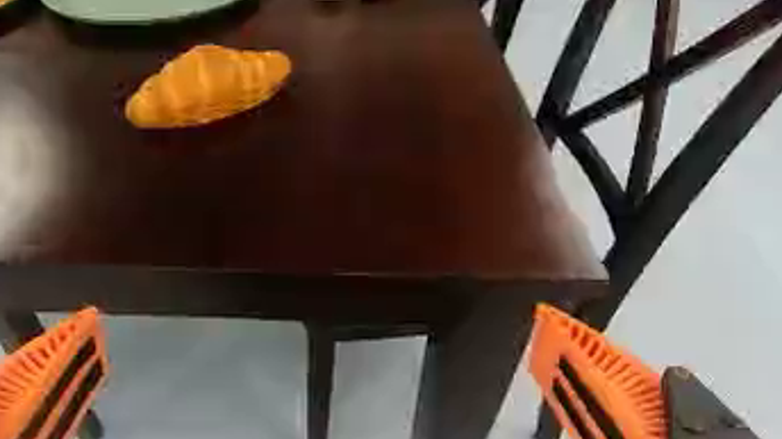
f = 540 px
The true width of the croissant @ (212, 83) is 5.6 centimeters.
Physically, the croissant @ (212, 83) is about 13.6 centimeters in length.
